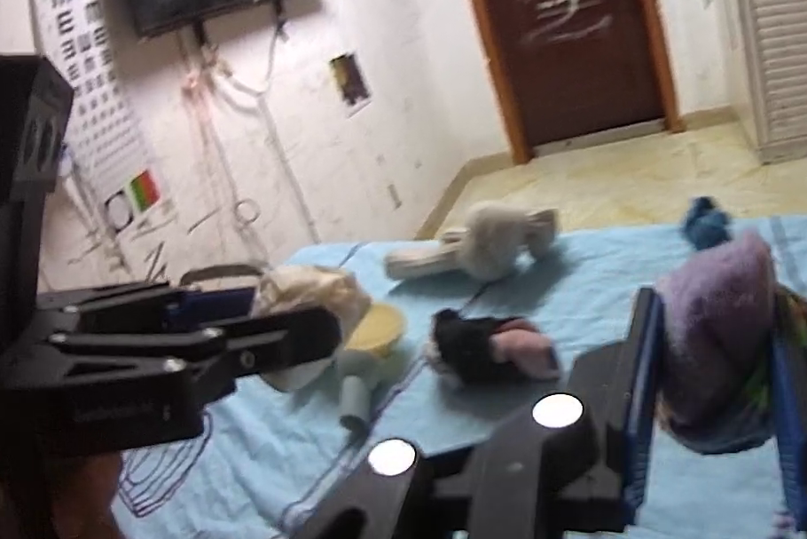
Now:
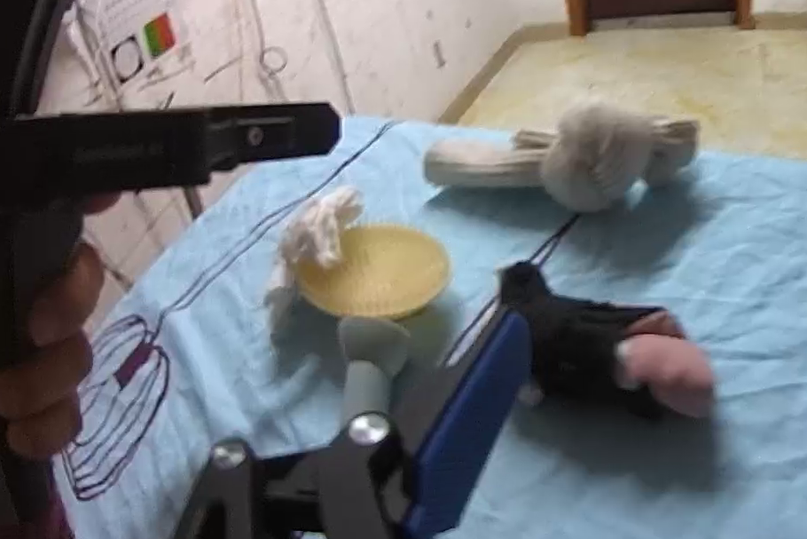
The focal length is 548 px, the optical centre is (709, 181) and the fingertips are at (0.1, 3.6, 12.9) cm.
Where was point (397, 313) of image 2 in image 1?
[372, 347]
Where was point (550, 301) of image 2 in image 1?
[455, 321]
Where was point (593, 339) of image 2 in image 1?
[477, 333]
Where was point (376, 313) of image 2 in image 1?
[358, 348]
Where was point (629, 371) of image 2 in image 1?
[499, 350]
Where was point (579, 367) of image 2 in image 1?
[472, 352]
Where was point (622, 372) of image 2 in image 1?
[495, 351]
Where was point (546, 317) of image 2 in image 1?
[453, 329]
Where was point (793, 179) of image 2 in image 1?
[628, 238]
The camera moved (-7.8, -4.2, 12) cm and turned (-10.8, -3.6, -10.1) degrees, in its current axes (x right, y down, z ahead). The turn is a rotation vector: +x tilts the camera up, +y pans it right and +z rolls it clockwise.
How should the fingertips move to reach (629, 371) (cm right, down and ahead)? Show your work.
Same point in image 1: (499, 350)
Lens distortion: significant, but it mostly cancels in the depth
Without the rotation = (499, 350) rotated by (10.8, 3.6, 10.1) degrees = (528, 206)
Shift in y = 206 - 371 = -165 px
Pixels from centre = 206 - 181 = 25 px
Depth = (focal length * move down - pixels from centre * move ahead) / shift = (548 * (-4.2) - 25 * 12) / (-165) = (-2301.6 - 300) / (-165) = -2601.6 / (-165) = 15.8 cm
Right of the camera ~ -2.4 cm
Down from the camera ~ 5.8 cm
Offset = (right, down, depth) - fingertips = (-2.4, 5.8, 15.8) - (0.1, 3.6, 12.9) = (-2.5, 2.2, 2.9) cm
Between the fingers? no
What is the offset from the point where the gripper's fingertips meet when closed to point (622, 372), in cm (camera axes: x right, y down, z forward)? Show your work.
Same point in image 1: (495, 351)
Lens distortion: significant, but it mostly cancels in the depth
Without the rotation = (495, 351) rotated by (10.8, 3.6, 10.1) degrees = (524, 206)
Shift in y = 206 - 372 = -166 px
Pixels from centre = 206 - 181 = 25 px
Depth = (focal length * move down - pixels from centre * move ahead) / shift = (548 * (-4.2) - 25 * 12) / (-166) = (-2301.6 - 300) / (-166) = -2601.6 / (-166) = 15.7 cm
Right of the camera ~ -2.6 cm
Down from the camera ~ 5.8 cm
Offset = (right, down, depth) - fingertips = (-2.6, 5.8, 15.7) - (0.1, 3.6, 12.9) = (-2.7, 2.2, 2.8) cm
Between the fingers? no
